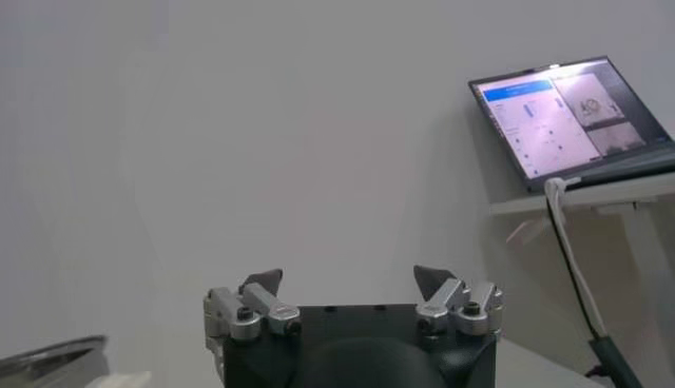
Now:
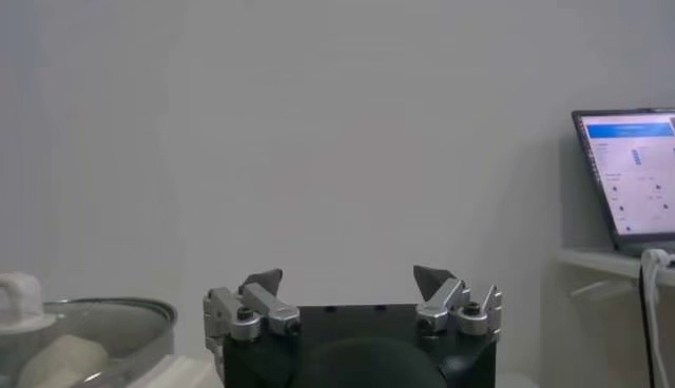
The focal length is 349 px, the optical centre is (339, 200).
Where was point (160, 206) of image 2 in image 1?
[88, 247]
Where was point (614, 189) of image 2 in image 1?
[517, 141]
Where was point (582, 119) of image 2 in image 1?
[478, 87]
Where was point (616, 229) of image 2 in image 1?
[526, 174]
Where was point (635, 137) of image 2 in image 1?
[524, 95]
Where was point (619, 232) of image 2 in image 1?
[529, 177]
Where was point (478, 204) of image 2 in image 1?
[406, 180]
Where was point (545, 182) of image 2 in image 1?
[461, 149]
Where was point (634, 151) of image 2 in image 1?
[525, 106]
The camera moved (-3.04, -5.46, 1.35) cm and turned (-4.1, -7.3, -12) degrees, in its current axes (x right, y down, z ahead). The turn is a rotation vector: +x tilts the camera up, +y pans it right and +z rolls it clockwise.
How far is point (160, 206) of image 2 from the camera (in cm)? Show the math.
In image 1: (88, 247)
Lens distortion: small
Without the rotation = (88, 247) rotated by (4.1, 7.3, 12) degrees = (149, 175)
Parallax in y = 175 - 206 = -31 px
Pixels from centre = 175 - 200 = -25 px
Depth = (focal length * move down - pixels from centre * move ahead) / parallax = (349 * (-5.46) - (-25) * 1.35) / (-31) = (-1905.54 - (-33.75)) / (-31) = -1871.79 / (-31) = 60.4 cm
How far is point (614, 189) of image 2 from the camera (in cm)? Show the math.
In image 1: (517, 141)
Lens distortion: small
Without the rotation = (517, 141) rotated by (4.1, 7.3, 12) degrees = (592, 156)
Parallax in y = 156 - 189 = -33 px
Pixels from centre = 156 - 200 = -44 px
Depth = (focal length * move down - pixels from centre * move ahead) / parallax = (349 * (-5.46) - (-44) * 1.35) / (-33) = (-1905.54 - (-59.4)) / (-33) = -1846.14 / (-33) = 55.9 cm
